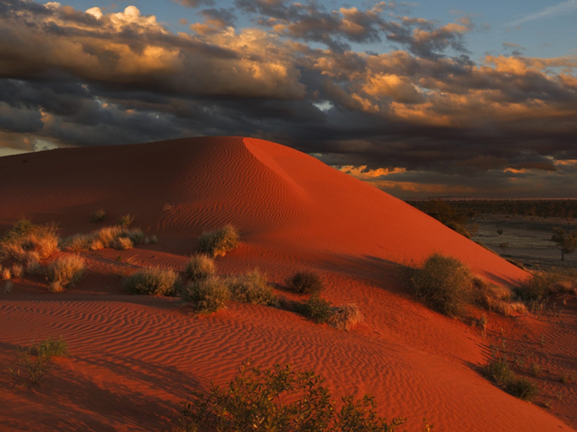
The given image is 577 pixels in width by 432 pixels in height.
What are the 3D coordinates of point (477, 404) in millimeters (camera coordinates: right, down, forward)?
(3139, 3129, 7402)

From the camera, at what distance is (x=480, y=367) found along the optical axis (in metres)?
10.3

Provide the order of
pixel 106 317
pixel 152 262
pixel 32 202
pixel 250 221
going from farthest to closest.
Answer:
pixel 32 202
pixel 250 221
pixel 152 262
pixel 106 317

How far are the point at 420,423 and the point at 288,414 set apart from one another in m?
2.96

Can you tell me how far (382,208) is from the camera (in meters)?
29.7

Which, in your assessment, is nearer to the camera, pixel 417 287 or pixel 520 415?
pixel 520 415

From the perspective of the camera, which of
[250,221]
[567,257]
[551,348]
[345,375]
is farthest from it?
[567,257]

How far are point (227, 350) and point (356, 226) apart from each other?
17948 millimetres

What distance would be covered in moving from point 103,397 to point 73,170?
33975mm

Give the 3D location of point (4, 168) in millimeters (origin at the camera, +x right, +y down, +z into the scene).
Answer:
(-25005, -4201, 39344)

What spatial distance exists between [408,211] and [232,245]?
17.2 m

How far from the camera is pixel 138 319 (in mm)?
8258

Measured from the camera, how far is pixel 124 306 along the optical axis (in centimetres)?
915

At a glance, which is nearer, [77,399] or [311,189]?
[77,399]

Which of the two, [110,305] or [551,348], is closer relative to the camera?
[110,305]

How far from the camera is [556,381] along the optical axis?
10516mm

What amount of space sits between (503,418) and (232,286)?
20.9 ft

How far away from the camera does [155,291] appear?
1152 centimetres

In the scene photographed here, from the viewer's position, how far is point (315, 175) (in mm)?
33938

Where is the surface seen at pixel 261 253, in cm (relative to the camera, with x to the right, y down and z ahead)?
(-111, 153, 1797)

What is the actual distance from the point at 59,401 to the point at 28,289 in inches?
348

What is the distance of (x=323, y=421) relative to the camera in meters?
4.28

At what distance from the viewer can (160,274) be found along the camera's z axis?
12.0 metres
